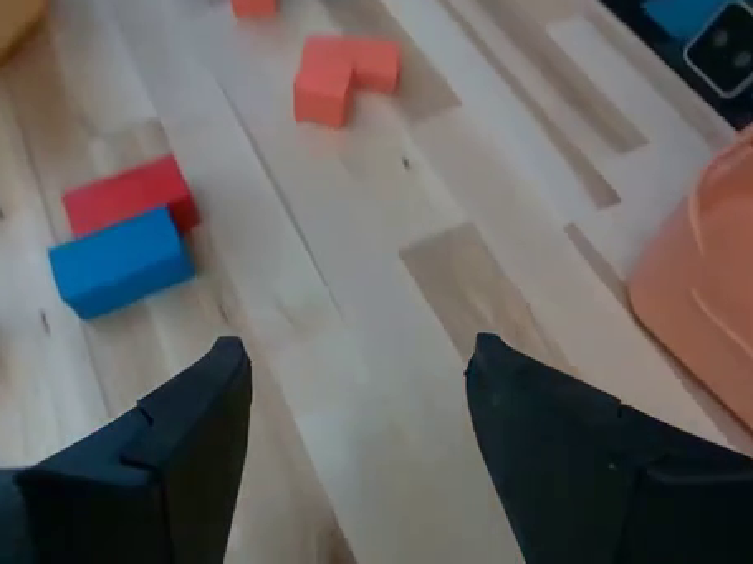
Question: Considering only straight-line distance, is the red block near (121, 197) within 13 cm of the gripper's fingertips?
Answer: No

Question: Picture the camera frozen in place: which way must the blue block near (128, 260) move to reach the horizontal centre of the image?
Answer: Right

